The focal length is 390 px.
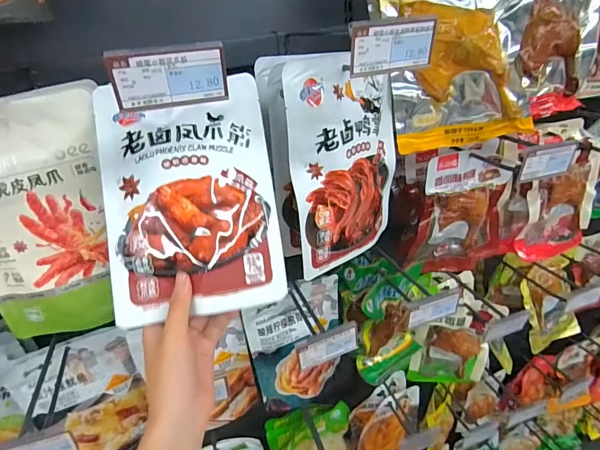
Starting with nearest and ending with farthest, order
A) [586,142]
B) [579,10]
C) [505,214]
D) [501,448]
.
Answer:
1. [579,10]
2. [586,142]
3. [505,214]
4. [501,448]

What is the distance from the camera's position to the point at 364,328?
2.076 feet

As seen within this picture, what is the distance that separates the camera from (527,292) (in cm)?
82.4

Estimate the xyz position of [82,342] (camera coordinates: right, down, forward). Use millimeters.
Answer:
(-305, 164, 550)

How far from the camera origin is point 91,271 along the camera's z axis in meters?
0.423

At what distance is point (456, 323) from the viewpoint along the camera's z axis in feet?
2.284

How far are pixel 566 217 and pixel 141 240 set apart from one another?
2.351ft

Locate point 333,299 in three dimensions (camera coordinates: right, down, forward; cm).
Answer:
(5.7, 12.3, 64.8)

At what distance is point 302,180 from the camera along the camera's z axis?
0.425 metres

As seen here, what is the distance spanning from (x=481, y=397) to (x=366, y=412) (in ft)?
1.018

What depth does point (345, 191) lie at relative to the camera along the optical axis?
451mm

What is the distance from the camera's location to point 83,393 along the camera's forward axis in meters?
0.570

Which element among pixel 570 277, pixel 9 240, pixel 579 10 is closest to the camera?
pixel 9 240

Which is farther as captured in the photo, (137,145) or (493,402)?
(493,402)

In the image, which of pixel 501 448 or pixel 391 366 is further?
pixel 501 448

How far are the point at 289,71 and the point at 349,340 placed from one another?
31.7cm

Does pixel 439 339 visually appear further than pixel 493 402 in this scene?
No

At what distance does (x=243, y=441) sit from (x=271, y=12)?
0.757m

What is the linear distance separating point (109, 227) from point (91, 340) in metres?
0.286

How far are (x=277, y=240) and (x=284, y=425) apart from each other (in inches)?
21.03

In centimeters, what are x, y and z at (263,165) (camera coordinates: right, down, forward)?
(-3.7, -6.0, 38.7)

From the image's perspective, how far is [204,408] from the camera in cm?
32.2

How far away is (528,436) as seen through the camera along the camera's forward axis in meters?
1.101
